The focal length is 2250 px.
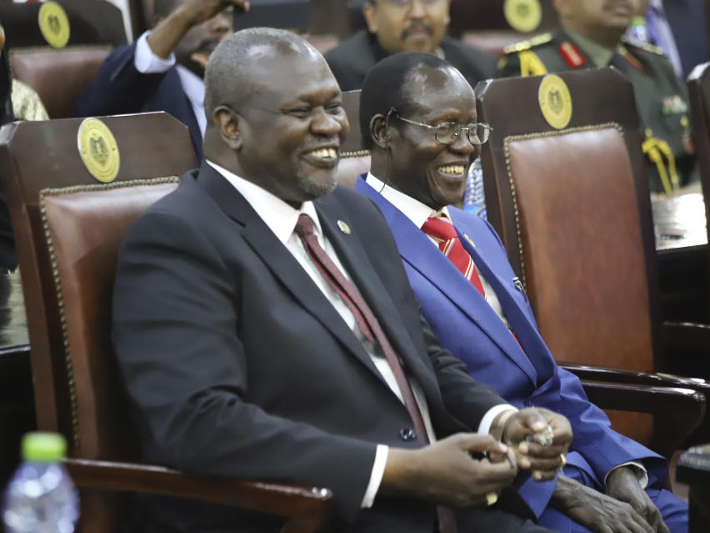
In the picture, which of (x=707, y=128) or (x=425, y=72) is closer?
(x=425, y=72)

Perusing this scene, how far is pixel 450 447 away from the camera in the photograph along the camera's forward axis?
282 cm

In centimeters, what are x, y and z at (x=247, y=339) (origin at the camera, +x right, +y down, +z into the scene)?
(-14, 9, 291)

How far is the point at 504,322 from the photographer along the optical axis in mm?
3810

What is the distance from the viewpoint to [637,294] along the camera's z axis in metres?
4.80

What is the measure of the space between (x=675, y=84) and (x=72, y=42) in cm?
246

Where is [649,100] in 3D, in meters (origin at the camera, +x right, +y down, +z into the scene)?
(1.06, -0.60, 8.10)

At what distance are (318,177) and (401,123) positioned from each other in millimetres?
722

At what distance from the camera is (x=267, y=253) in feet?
9.95

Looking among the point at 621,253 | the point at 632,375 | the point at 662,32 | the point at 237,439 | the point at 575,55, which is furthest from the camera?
the point at 662,32

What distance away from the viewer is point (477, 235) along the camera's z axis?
401 cm

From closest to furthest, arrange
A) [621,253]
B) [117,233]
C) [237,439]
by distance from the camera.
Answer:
[237,439]
[117,233]
[621,253]

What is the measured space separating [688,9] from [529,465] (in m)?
7.42

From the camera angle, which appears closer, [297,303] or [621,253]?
[297,303]

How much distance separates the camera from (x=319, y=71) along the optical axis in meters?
3.17

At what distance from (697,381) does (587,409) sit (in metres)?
0.23

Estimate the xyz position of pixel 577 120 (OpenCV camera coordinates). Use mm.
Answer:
(471, -308, 4765)

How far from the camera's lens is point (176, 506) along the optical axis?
3.00 metres

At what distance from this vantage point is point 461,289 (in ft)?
12.1

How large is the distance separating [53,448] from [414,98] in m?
2.25

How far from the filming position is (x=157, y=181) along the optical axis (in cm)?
357

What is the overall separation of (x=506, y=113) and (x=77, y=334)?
1590 millimetres

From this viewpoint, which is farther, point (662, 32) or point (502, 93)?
point (662, 32)
